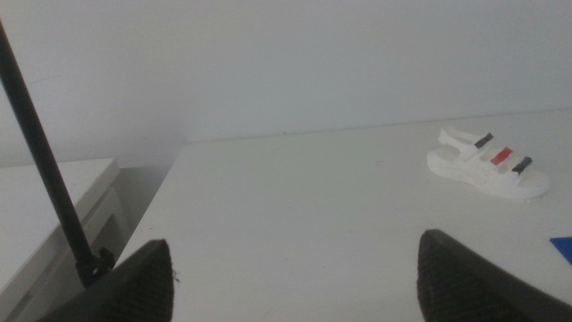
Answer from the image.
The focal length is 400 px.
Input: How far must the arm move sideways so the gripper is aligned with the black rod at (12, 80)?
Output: 25.7 cm left.
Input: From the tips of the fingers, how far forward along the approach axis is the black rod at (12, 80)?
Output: Approximately 28.2 cm.
